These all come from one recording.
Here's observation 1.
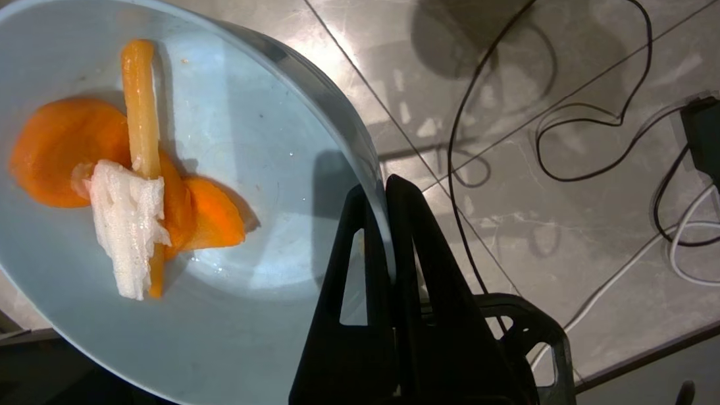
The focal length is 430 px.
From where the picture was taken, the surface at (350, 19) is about 0.672 meters away.
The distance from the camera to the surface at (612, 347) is 0.873 meters.
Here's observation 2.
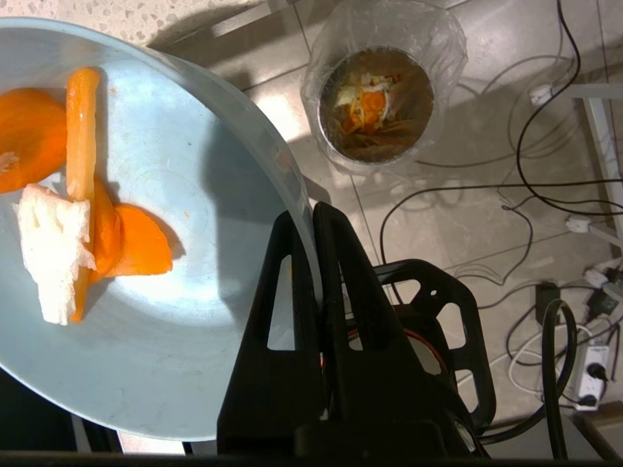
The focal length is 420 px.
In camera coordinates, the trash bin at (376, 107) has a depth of 0.899 meters.
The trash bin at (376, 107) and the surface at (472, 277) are 0.556 meters apart.
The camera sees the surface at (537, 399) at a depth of 1.303 meters.
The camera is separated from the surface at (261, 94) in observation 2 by 1.005 meters.
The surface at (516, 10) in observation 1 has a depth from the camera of 0.658 meters.
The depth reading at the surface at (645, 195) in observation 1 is 0.748 meters.
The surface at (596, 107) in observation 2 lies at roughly 0.890 meters from the camera.
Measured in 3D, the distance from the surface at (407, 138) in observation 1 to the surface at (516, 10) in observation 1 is 0.255 meters.
